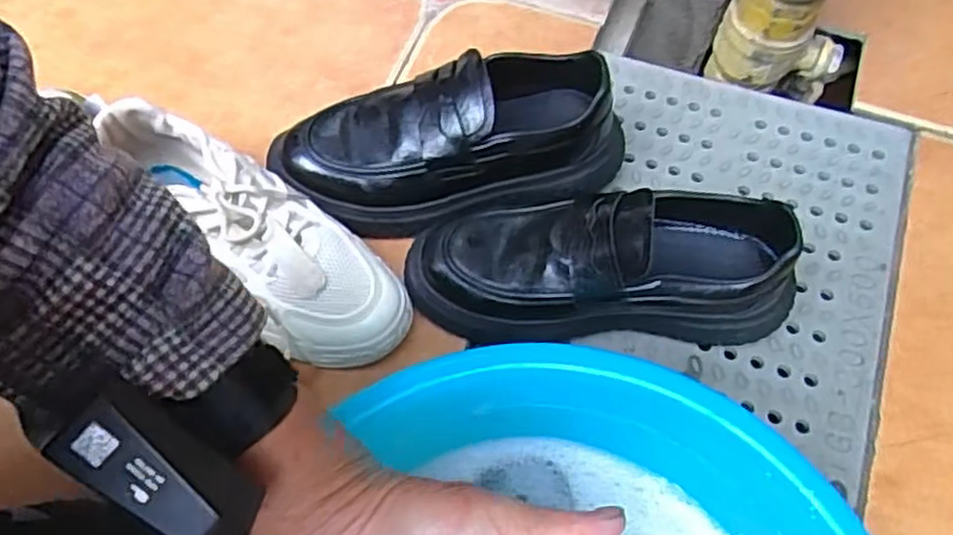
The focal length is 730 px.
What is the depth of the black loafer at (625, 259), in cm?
52.9
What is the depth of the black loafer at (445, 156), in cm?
57.5
